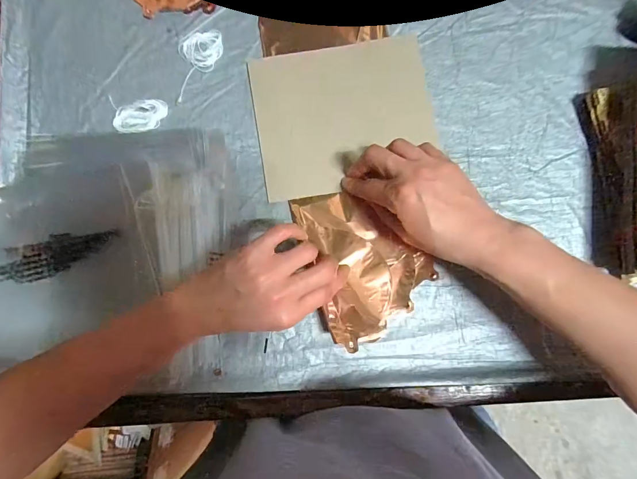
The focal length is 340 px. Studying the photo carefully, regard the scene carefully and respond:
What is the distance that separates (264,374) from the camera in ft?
1.151

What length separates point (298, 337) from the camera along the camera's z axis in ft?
1.164

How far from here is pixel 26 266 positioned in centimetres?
34.8

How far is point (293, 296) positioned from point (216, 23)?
13.09 inches

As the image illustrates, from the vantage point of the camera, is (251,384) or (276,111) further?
(276,111)

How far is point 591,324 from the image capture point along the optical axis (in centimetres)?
25.2

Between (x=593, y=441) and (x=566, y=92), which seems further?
(x=593, y=441)

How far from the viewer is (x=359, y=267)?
359mm

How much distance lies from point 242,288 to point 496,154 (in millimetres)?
301

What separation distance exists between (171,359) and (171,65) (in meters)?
0.322

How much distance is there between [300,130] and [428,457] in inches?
12.89

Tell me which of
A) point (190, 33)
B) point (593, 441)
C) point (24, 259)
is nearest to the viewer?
point (24, 259)

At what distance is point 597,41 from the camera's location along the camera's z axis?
14.82 inches

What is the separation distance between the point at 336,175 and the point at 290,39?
0.169 m

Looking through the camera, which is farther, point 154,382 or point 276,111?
point 276,111

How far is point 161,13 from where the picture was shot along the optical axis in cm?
40.3

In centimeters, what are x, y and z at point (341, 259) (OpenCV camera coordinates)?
(2.4, 2.1, 35.7)

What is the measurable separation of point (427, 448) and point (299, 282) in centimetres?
15.6

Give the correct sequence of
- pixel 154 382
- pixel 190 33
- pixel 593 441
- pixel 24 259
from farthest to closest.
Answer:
pixel 593 441 > pixel 190 33 > pixel 24 259 > pixel 154 382

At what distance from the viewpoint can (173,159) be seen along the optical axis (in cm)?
36.6

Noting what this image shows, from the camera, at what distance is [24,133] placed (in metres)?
0.386

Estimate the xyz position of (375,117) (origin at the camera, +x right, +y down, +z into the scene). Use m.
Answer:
(0.065, -0.139, 0.389)

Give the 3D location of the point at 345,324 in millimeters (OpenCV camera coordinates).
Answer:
(26, 82, 330)
